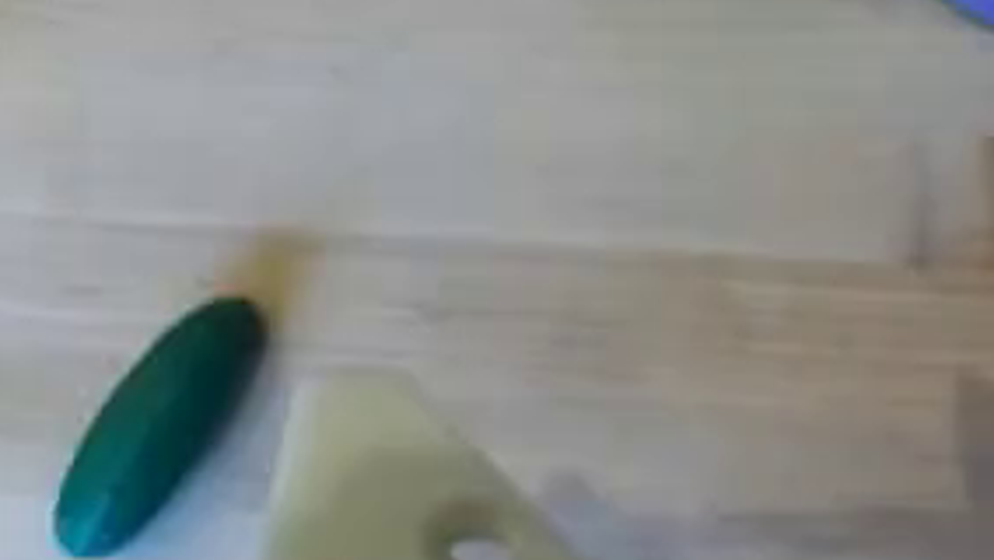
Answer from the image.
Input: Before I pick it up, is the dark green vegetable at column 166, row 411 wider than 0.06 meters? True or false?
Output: false
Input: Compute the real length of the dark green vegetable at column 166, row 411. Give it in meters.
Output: 0.094
